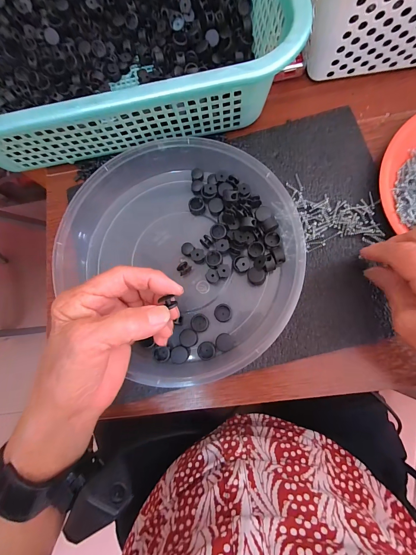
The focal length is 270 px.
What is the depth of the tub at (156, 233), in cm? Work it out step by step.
Edge pixels: (52, 261), (307, 261)
Actual span ≈ 25.5 cm
Apparent span = 307 - 52 = 255 px
Depth = focal length * actual span / apparent span = 270 * 25.5 / 255 = 27.0 cm
